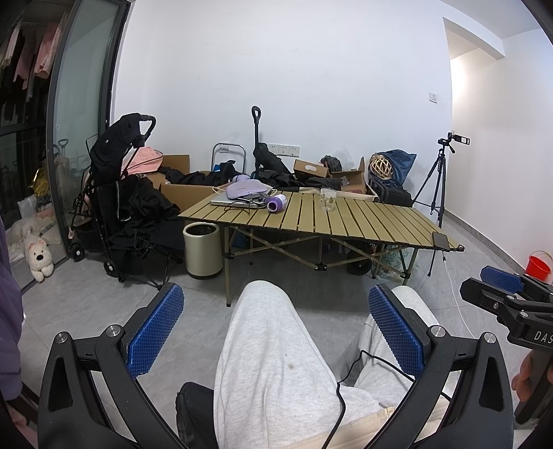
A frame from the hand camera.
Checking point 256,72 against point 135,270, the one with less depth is point 135,270.
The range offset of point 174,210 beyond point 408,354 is 112.3 cm.
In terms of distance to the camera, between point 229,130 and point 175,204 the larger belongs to point 229,130.
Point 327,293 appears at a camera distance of 113.9 cm.
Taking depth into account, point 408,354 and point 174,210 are 130.3 cm apart.
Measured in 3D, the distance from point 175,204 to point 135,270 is 45.4 cm.
